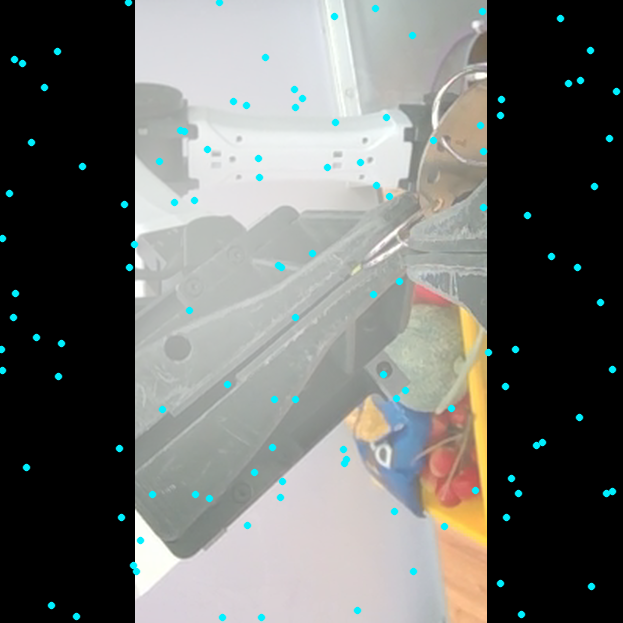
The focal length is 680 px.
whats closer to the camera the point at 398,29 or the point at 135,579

point at 135,579

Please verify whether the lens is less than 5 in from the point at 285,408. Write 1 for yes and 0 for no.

0

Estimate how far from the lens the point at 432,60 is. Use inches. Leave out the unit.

29.4

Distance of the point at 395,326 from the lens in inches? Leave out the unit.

8.8

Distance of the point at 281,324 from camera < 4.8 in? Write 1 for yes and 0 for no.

0

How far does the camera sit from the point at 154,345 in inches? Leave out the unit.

7.9

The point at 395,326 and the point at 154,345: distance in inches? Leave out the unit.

3.0

